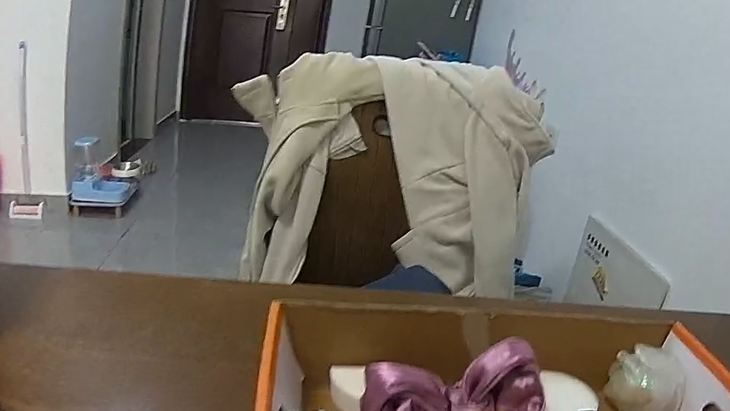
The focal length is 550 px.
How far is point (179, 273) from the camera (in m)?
2.002
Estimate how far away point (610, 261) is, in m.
1.397
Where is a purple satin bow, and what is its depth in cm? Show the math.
Position in the image: (500, 380)
Opposite edges: (365, 389), (539, 378)
Apparent size = sqrt((539 - 365)^2 + (389 - 378)^2) = 174 px
Actual size ≈ 11.3 cm
Distance = focal length * actual size / apparent size = 550 * 11.3 / 174 = 35.7 cm
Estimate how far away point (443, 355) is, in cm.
40.5
